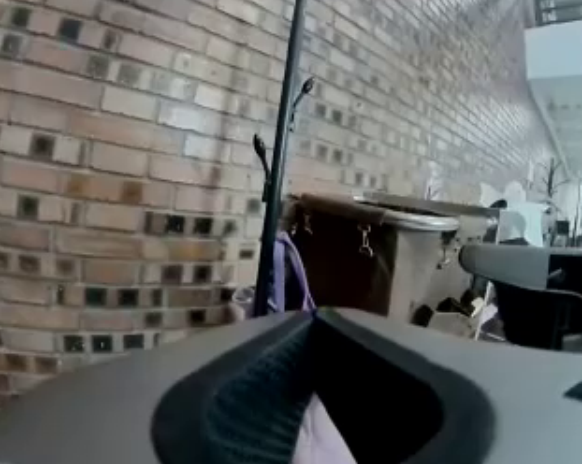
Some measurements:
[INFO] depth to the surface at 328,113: 814mm.
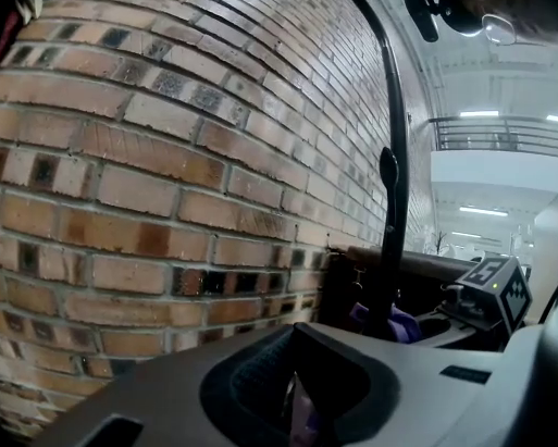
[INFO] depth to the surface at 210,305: 270mm.
